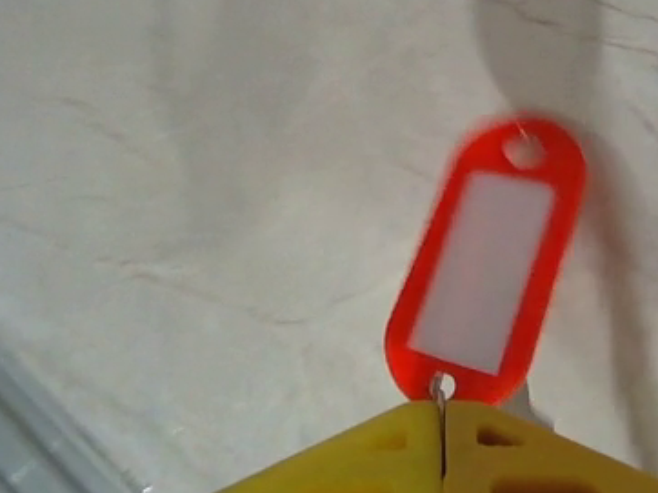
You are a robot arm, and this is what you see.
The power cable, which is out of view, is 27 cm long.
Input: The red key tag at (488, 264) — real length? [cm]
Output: 4
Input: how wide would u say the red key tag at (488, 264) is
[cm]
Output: 2
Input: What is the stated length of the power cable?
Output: The stated length of the power cable is 27 cm.
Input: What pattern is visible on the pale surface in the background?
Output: Marble-like veining
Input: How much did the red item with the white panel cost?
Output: The price of the item cannot be determined from the photo.
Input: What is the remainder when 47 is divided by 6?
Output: Five
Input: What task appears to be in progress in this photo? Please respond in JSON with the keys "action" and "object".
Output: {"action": "gripping or holding", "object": "red key tag"}
